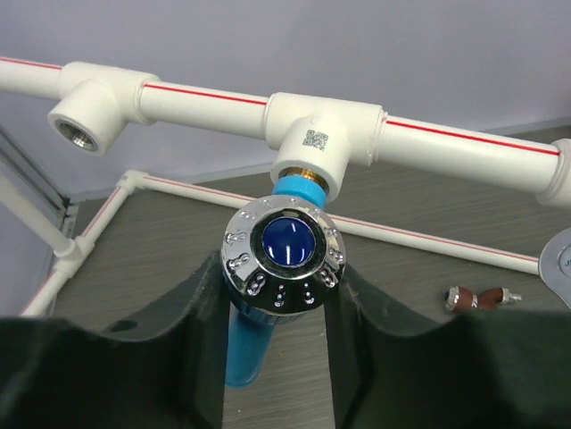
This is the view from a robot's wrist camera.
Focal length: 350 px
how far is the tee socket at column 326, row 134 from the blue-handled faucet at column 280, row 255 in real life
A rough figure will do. 9 centimetres.
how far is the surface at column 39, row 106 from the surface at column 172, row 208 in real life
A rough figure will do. 26 centimetres.
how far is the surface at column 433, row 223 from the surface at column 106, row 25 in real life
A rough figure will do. 59 centimetres.
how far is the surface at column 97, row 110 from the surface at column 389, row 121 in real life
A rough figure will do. 17 centimetres.
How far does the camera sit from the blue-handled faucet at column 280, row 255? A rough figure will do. 11 centimetres.
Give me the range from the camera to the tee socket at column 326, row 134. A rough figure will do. 18 centimetres.
